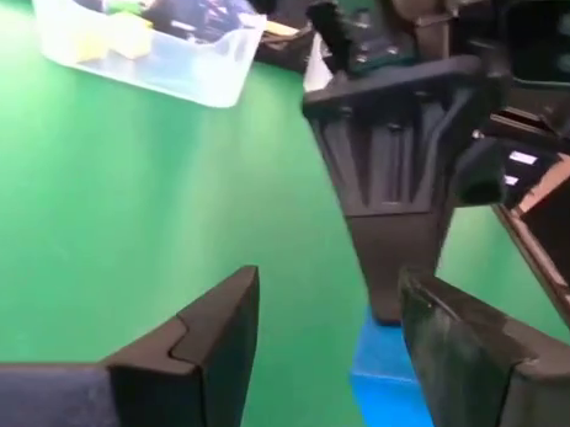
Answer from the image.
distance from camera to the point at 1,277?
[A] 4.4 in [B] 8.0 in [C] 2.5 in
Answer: B
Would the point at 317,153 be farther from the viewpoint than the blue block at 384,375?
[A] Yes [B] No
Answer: A
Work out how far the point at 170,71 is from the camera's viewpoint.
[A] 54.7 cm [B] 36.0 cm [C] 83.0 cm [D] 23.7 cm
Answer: B
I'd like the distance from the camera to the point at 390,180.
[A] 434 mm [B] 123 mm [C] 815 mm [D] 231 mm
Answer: B
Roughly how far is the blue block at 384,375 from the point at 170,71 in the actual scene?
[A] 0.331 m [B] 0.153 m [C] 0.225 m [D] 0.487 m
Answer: A
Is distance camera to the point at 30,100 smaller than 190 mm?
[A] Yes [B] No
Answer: B
